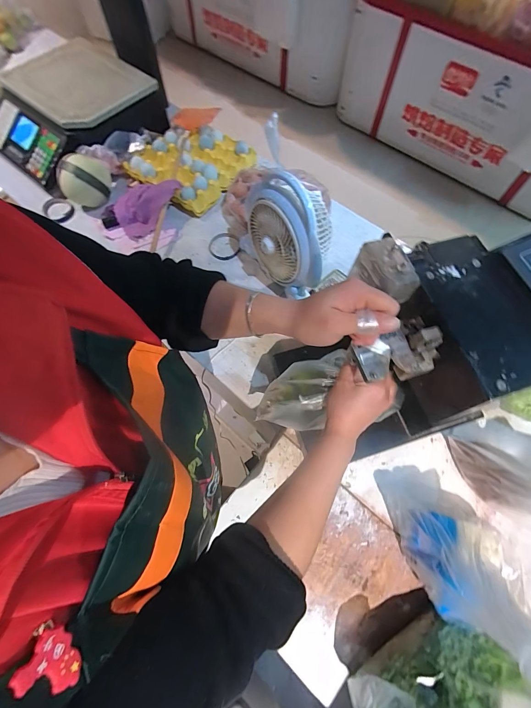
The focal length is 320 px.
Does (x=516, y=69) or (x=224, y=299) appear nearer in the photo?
(x=224, y=299)

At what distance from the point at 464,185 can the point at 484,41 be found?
67.5 centimetres

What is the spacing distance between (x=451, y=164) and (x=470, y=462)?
6.639 ft

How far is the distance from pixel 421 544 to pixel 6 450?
22.70 inches

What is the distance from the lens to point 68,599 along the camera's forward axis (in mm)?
181

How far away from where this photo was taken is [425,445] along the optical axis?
2.113 feet

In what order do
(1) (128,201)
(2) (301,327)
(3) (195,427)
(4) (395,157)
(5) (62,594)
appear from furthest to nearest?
(4) (395,157)
(1) (128,201)
(3) (195,427)
(2) (301,327)
(5) (62,594)

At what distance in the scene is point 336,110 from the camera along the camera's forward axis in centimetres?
217.0

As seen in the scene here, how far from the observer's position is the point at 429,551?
499 millimetres

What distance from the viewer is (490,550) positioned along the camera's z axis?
1.648 feet

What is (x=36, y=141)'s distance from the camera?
0.848 m

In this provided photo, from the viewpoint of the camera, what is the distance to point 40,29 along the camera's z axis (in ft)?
3.978

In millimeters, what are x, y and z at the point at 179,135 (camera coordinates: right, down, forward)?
(-251, -644, 933)

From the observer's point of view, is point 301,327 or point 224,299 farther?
point 224,299

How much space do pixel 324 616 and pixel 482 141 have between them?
88.18 inches

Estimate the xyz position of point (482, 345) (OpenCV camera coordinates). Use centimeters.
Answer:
(22.0, -0.9, 32.2)

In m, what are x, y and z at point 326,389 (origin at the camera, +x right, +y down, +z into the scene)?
(0.088, 0.052, 0.455)

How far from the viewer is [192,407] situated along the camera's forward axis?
1.212 ft

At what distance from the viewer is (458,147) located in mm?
1810

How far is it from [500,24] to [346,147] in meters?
0.918

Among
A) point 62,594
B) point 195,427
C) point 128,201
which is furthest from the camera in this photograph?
point 128,201

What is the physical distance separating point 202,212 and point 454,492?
88.7 centimetres

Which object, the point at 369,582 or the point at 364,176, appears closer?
the point at 369,582
